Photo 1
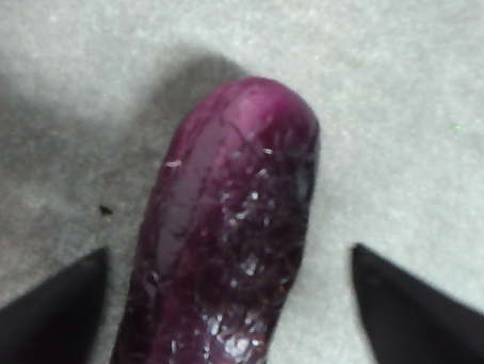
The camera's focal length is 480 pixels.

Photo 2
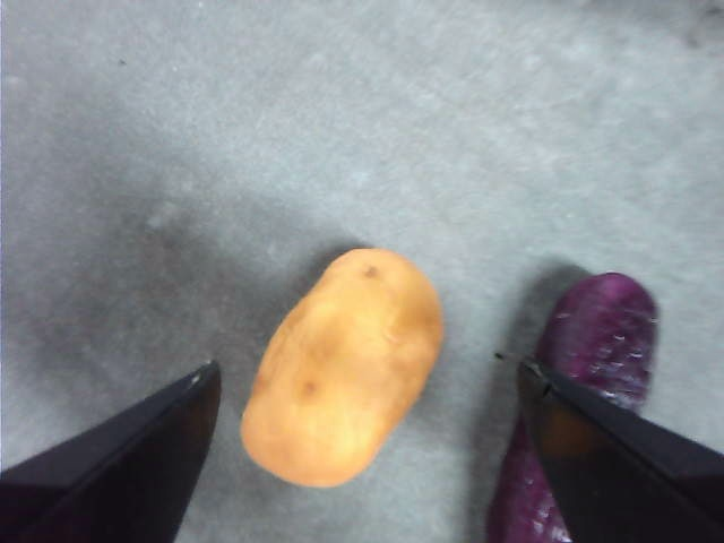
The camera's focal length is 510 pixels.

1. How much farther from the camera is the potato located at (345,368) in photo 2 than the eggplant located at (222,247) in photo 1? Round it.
6 cm
